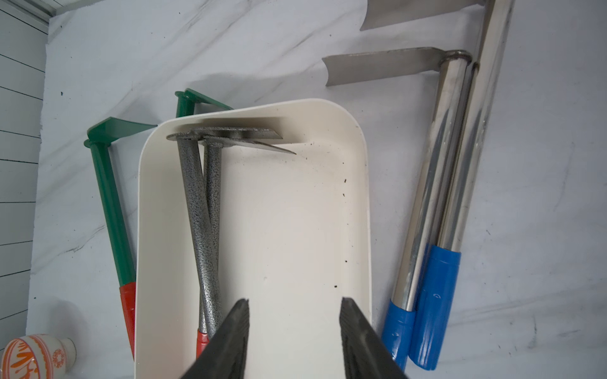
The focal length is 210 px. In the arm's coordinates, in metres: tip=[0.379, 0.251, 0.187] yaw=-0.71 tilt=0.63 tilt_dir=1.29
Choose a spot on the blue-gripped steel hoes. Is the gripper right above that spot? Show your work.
Blue-gripped steel hoes: at (440, 164)
Going straight down, the gripper lands at: (337, 250)
Error right in the image ~ 0.104 m
Error up in the image ~ 0.086 m
Image right, in the arm's axes = (cos(yaw), sin(yaw)) = (cos(-0.71), sin(-0.71)) = (0.758, -0.652)
Image up, in the arm's axes = (-sin(yaw), cos(yaw)) = (0.652, 0.758)
Move = error right * image right + error up * image up = 0.104 * (0.758, -0.652) + 0.086 * (0.652, 0.758) = (0.135, -0.003) m
Target = tip + move = (0.379, 0.251) + (0.135, -0.003) = (0.514, 0.248) m
Distance to move = sqrt(0.135**2 + (-0.003)**2) = 0.135 m
Lined up (within 0.02 m)? 0.135 >= 0.02, so no
